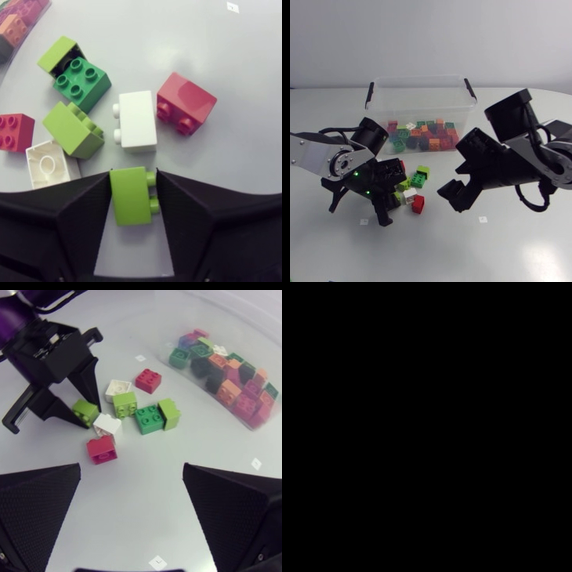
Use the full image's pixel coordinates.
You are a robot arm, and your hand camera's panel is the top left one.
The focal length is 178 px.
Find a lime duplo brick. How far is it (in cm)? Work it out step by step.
Location: (132, 205)
Endpoints: (111, 198), (149, 194)
Size in the image = sqrt((149 - 111)^2 + (198 - 194)^2) = 38 px
Physical size ≈ 2.0 cm
Distance from the camera = focal length * physical size / size in the image = 178 * 2.0 / 38 = 9.4 cm
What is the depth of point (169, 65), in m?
0.138
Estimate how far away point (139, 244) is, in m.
0.107
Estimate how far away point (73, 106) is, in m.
0.107
